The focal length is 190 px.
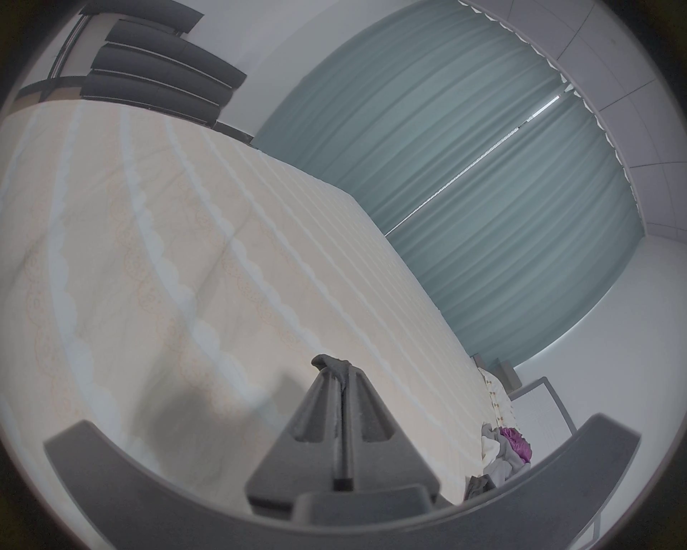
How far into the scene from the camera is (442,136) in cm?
105.5

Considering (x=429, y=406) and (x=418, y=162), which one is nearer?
(x=429, y=406)

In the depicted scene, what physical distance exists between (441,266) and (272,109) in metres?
2.161

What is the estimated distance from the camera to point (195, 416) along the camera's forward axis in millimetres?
69

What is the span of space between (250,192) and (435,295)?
4.614ft

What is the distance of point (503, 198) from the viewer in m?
1.003

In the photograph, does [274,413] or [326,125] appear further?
[326,125]

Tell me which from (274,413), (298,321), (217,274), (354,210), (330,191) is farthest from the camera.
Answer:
(354,210)

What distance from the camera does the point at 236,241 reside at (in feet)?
0.582

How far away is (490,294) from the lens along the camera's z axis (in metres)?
1.194

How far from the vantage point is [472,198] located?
1092 mm

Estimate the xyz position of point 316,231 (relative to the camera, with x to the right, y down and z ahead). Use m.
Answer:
(-0.051, -0.083, 0.352)

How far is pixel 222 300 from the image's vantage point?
0.129 m

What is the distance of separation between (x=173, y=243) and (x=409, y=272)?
1.034m

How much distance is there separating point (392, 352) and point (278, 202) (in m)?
0.321

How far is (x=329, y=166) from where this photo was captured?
139.6cm

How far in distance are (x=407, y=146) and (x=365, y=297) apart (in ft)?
4.465

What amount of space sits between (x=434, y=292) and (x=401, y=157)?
1043 mm

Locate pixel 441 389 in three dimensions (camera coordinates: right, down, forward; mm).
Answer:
(225, 262, 352)

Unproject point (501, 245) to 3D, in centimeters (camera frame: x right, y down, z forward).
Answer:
(115.5, -21.7, 108.6)

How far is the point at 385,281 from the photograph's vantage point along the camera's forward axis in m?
0.504

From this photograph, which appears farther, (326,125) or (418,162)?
(326,125)

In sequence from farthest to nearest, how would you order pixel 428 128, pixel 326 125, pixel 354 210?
pixel 326 125, pixel 428 128, pixel 354 210
